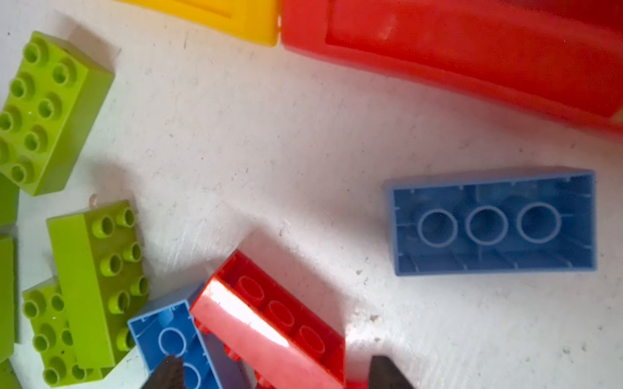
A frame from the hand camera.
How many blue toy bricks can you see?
Two
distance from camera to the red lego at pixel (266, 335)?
139 millimeters
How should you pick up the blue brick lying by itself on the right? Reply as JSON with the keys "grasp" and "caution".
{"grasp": "close the jaws across its two long outer sides", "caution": "it is hollow side up, so turn it over before stacking it studs up"}
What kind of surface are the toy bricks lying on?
A scuffed, whitish flat surface
